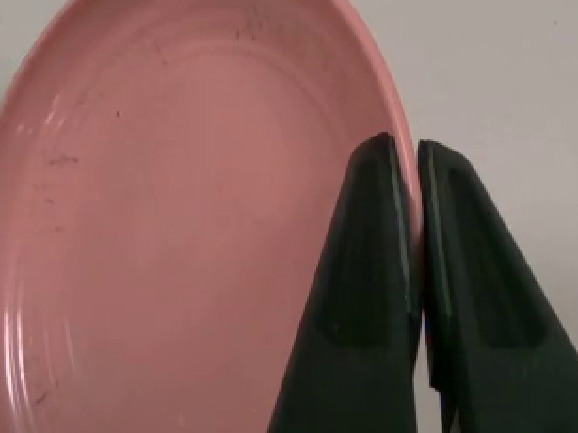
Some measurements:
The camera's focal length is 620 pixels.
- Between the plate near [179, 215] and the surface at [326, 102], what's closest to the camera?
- the surface at [326, 102]
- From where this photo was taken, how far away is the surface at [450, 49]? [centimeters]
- about 50.8 centimeters
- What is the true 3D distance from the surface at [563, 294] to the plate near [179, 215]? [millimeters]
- about 270 millimeters
